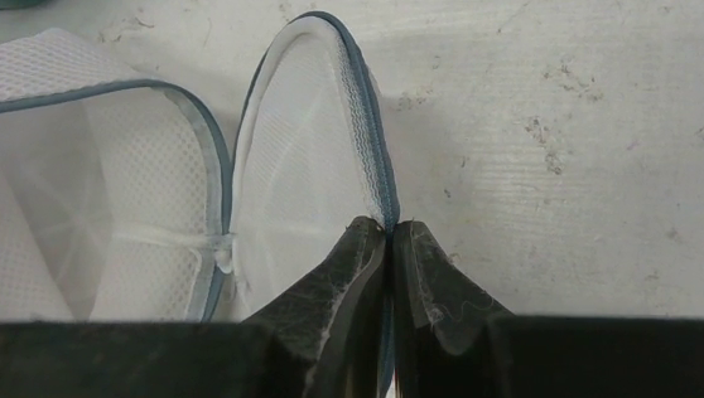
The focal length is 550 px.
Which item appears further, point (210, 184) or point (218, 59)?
point (218, 59)

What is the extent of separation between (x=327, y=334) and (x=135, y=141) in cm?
24.5

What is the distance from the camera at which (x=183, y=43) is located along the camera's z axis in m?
0.328

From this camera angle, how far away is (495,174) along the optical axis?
25.5 centimetres

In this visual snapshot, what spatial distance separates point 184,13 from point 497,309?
302 mm

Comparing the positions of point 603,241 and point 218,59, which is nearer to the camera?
point 603,241

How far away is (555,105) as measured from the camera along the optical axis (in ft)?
0.814

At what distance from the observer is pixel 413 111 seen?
27.2 cm

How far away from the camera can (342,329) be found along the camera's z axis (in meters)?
0.078

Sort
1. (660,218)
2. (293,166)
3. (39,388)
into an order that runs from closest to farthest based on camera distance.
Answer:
1. (39,388)
2. (293,166)
3. (660,218)

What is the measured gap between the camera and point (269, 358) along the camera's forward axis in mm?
41

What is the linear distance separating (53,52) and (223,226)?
4.61 inches

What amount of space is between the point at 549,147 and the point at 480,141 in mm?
33

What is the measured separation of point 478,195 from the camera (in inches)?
10.08

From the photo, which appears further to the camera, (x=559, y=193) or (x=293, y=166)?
(x=559, y=193)

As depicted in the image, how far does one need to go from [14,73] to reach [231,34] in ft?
0.357

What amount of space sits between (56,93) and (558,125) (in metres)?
0.237

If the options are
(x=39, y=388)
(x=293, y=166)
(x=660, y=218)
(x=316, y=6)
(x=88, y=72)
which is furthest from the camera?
(x=316, y=6)

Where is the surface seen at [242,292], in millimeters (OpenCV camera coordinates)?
(-54, 46, 283)

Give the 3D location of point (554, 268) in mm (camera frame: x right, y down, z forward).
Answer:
(91, 31, 241)

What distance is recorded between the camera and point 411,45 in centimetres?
27.7

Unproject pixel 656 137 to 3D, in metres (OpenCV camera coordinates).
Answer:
(0.136, -0.027, 0.231)

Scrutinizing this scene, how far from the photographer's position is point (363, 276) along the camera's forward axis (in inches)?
4.01
